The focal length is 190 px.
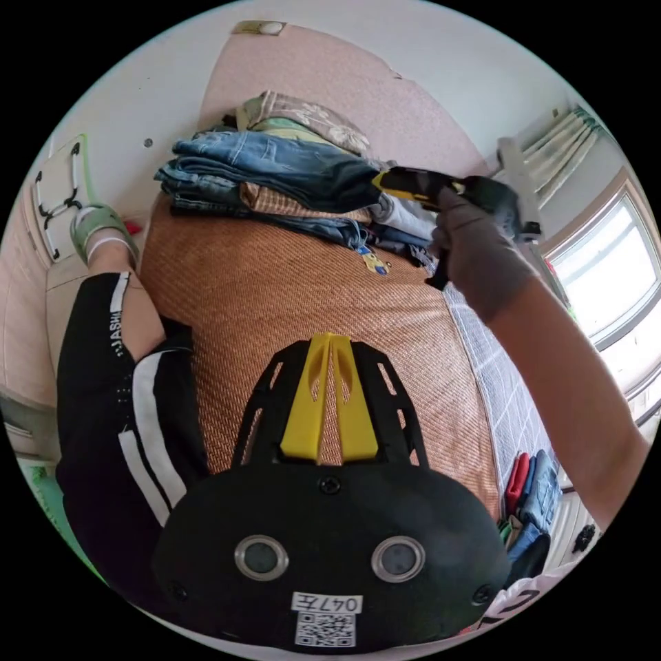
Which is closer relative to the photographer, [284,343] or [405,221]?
[284,343]

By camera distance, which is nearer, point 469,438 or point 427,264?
point 469,438

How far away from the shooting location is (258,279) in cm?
40.2

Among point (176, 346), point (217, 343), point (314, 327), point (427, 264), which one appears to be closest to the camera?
point (176, 346)

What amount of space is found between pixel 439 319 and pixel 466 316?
30.6cm

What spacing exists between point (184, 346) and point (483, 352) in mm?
1165

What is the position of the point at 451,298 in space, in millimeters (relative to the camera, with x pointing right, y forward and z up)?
(571, 822, 190)

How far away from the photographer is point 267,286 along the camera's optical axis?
1.324 feet

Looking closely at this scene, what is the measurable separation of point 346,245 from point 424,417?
0.562m

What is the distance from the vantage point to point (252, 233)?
17.12 inches

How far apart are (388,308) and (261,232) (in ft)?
1.383

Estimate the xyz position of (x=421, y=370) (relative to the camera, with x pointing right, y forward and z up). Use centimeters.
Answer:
(26.3, 53.9, -9.6)

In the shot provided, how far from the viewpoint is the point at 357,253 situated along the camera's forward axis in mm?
602

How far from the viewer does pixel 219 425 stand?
27.6cm

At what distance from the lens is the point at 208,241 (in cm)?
37.5

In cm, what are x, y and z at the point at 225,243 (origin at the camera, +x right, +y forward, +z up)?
(-26.2, 39.3, 22.9)

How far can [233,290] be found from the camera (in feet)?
1.206

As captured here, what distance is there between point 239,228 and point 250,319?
0.270m

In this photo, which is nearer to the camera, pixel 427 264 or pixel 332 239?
pixel 332 239

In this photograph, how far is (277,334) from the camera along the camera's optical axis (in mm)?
381

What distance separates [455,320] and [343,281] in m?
0.583

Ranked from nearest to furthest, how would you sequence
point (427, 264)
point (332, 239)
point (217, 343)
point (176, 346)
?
point (176, 346), point (217, 343), point (332, 239), point (427, 264)

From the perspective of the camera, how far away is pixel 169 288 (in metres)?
0.308
